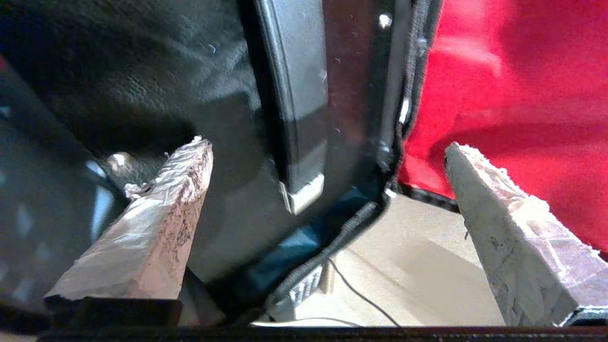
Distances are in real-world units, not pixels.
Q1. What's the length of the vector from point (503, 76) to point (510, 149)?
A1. Roughly 4.7 cm

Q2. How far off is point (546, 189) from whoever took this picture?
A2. Roughly 18.7 cm

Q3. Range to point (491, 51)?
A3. Roughly 17.3 cm

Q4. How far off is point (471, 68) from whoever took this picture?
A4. Roughly 18.6 cm

